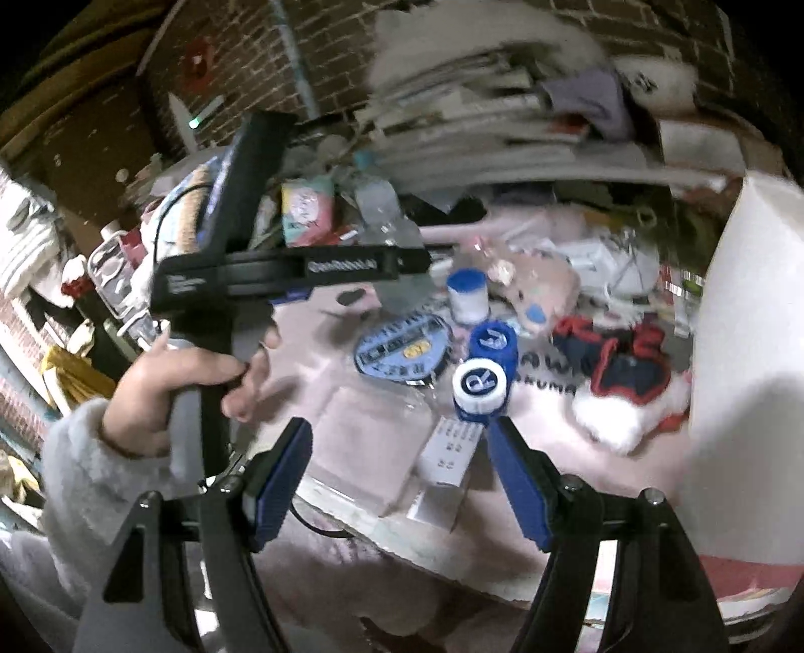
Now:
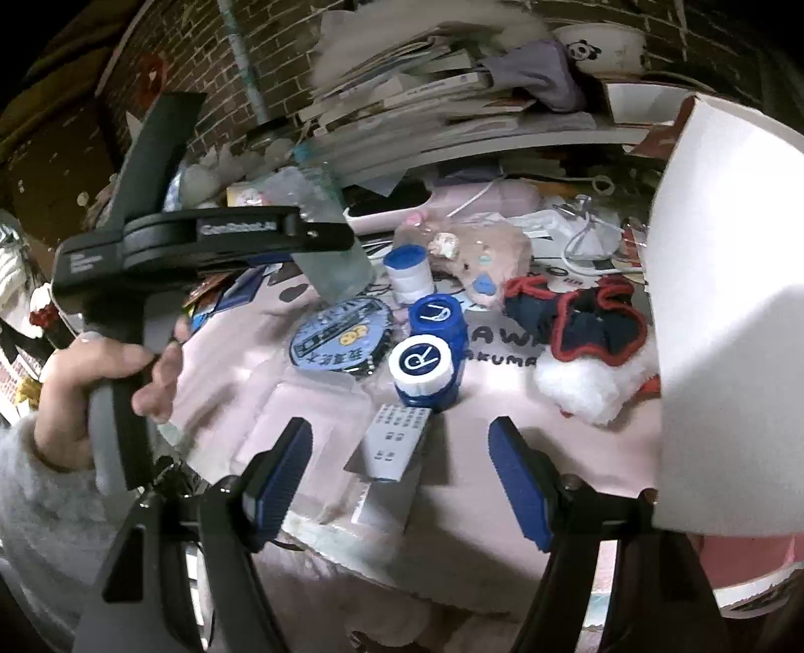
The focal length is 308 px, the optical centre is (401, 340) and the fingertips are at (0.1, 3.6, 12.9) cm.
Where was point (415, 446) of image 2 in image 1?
[471, 457]
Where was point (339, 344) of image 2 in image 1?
[403, 357]
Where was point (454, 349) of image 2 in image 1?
[508, 375]
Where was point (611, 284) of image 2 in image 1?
[646, 331]
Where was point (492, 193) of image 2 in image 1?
[544, 217]
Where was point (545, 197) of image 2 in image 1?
[593, 226]
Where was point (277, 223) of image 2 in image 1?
[377, 262]
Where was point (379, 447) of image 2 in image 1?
[441, 456]
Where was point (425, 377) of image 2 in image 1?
[483, 398]
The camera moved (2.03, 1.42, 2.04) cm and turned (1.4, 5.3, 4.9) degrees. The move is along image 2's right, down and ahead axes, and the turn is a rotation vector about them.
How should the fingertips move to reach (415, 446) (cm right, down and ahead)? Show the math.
Same point in image 1: (471, 457)
Lens distortion: too large to triangulate
Depth ≈ 12.4 cm
Right of the camera ≈ 0.6 cm
Down from the camera ≈ 4.5 cm
Offset = (right, down, depth) - fingertips = (0.6, 4.5, 12.4) - (0.1, 3.6, 12.9) = (0.5, 0.9, -0.5) cm
Between the fingers? yes
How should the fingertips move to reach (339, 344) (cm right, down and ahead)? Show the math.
Same point in image 1: (403, 357)
Lens distortion: small
Without the rotation = (403, 357) rotated by (-1.4, -5.3, -4.9) degrees = (376, 366)
Shift in x = 376 - 339 = 37 px
Pixels from centre = 376 - 401 = -25 px
Depth = (focal length · move right - pixels from centre · move ahead) / shift = (308 · 2.03 - (-25) · 2.04) / 37 = (625.24 - (-51)) / 37 = 676.24 / 37 = 18.3 cm
Right of the camera = (x - centre x) · depth / focal length = (339 - 401) · 18.3 / 308 = -3.7 cm
Down from the camera = (y - centre y) · depth / focal length = (344 - 340) · 18.3 / 308 = 0.2 cm
Offset = (right, down, depth) - fingertips = (-3.7, 0.2, 18.3) - (0.1, 3.6, 12.9) = (-3.8, -3.4, 5.4) cm
Between the fingers? no
